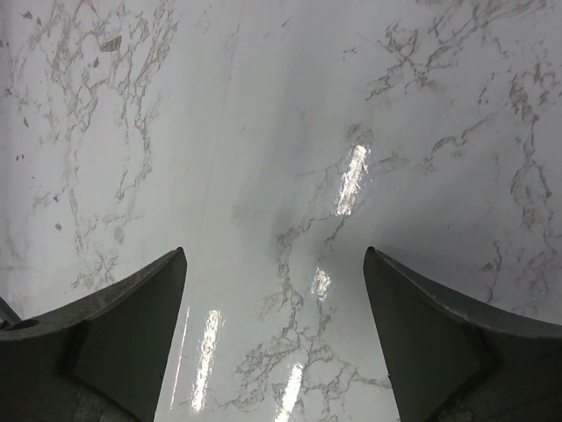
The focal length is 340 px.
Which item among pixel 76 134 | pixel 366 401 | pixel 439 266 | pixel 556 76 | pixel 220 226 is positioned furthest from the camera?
pixel 76 134

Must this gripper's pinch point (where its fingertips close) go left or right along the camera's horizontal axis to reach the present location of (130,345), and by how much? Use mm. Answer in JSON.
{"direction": "left", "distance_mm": 39}

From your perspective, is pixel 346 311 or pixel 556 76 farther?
pixel 346 311

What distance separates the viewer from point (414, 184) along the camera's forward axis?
14.0 cm

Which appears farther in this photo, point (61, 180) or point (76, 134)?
point (61, 180)

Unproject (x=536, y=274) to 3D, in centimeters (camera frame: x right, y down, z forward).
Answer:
(9.1, 2.2, 12.1)

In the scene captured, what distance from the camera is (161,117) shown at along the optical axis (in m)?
0.217

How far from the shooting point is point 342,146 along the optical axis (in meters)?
0.155

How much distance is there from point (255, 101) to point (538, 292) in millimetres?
146

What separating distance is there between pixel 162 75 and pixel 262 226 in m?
0.116

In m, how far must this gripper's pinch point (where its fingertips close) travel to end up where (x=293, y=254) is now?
0.027

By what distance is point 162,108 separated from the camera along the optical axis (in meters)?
0.215

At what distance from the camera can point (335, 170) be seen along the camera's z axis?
15.8cm

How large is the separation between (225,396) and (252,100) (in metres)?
0.178

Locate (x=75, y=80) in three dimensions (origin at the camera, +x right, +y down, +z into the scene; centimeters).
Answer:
(-15.9, -10.2, 26.5)

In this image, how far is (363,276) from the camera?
15.5 cm

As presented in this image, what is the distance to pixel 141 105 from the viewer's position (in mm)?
226

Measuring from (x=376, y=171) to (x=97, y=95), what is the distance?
0.711ft

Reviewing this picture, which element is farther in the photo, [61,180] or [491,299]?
[61,180]

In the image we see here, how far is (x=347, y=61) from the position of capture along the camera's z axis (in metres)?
0.149

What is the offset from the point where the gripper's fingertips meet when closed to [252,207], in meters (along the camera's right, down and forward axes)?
(-0.013, -0.023, 0.037)

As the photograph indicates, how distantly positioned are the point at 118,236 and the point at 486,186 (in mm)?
238

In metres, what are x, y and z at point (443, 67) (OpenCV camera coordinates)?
(0.062, -0.055, 0.129)

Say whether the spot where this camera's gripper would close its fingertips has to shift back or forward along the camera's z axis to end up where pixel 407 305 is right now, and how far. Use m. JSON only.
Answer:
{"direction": "back", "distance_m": 0.046}

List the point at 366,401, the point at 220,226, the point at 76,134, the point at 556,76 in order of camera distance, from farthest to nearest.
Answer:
1. the point at 76,134
2. the point at 220,226
3. the point at 366,401
4. the point at 556,76

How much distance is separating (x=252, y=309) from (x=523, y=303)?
127 mm

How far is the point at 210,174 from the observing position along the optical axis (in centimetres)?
19.9
